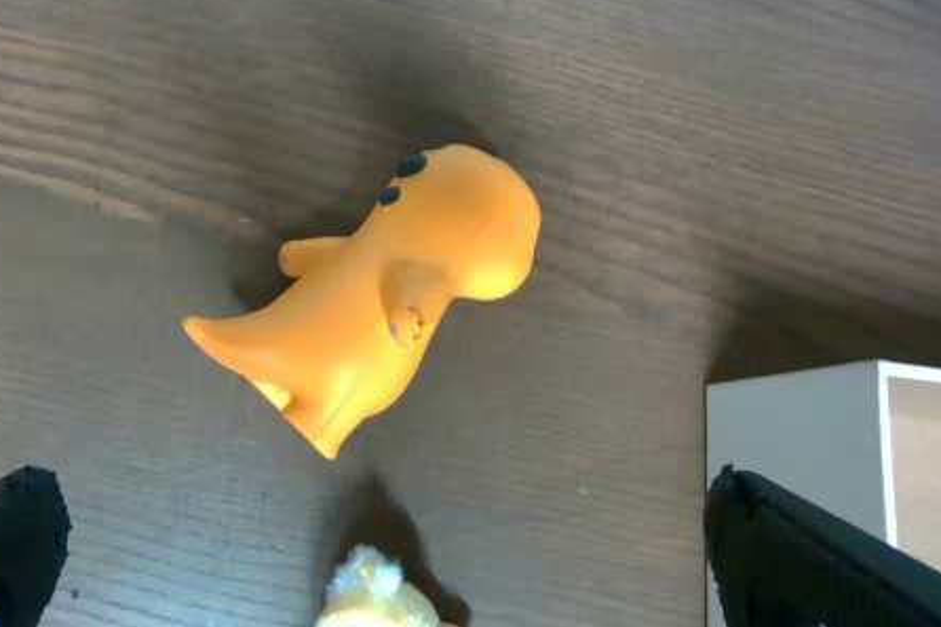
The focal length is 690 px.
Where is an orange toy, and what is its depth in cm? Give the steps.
Position in the image: (323, 349)
Endpoints: (261, 387), (504, 163)
Apparent size = √((504 - 261)² + (387 - 163)²) = 330 px
Real size ≈ 12.8 cm
Distance from the camera = focal length · real size / apparent size = 690 · 12.8 / 330 = 26.8 cm
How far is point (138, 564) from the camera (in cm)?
27.3
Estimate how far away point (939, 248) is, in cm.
35.7
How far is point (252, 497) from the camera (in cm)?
28.5
